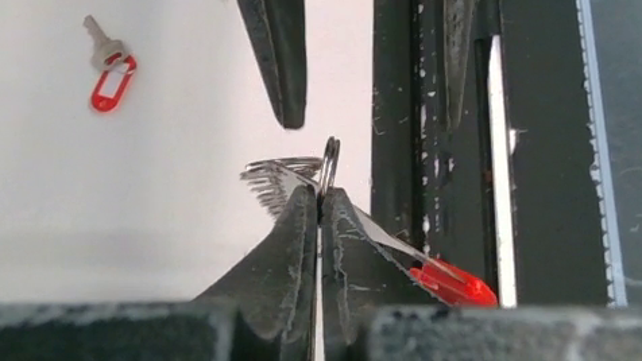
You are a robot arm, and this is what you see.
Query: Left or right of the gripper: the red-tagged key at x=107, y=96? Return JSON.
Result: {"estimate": "left"}
